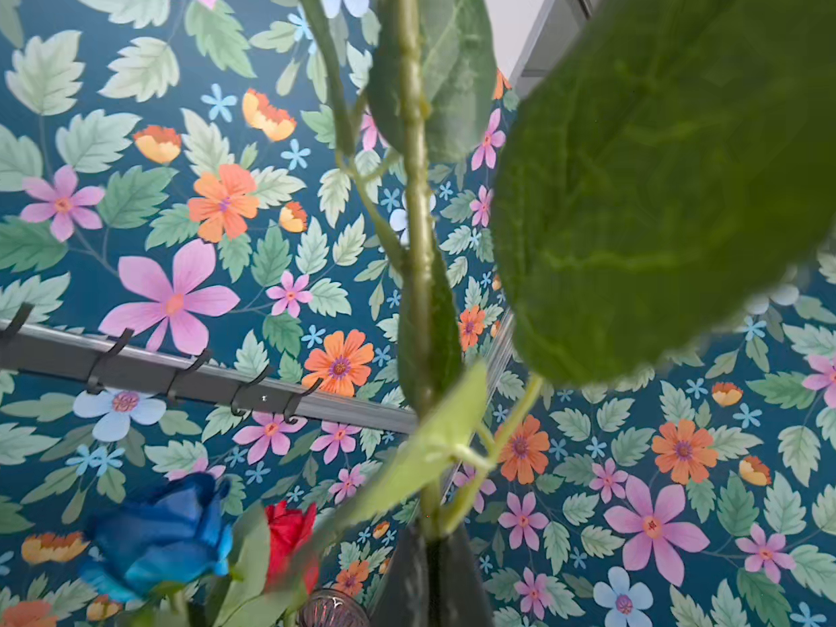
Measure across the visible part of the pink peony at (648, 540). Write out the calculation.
Real size ~ 14.5 cm
Edge pixels: (629, 570), (683, 489)
Size in the image = sqrt((683 - 629)**2 + (570 - 489)**2) = 97 px
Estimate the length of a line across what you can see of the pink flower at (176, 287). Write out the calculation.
Real size ~ 11.7 cm
Edge pixels: (159, 347), (189, 242)
Size in the image = sqrt((189 - 159)**2 + (347 - 242)**2) = 109 px
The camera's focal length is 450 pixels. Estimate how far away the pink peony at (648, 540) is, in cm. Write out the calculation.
Distance = focal length * real size / size in the image = 450 * 14.5 / 97 = 67.3 cm
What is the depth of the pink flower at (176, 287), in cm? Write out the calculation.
Distance = focal length * real size / size in the image = 450 * 11.7 / 109 = 48.3 cm
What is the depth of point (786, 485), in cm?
61.2
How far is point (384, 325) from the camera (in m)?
0.722
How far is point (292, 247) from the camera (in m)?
0.573
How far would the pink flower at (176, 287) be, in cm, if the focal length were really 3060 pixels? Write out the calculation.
Distance = focal length * real size / size in the image = 3060 * 11.7 / 109 = 328.5 cm
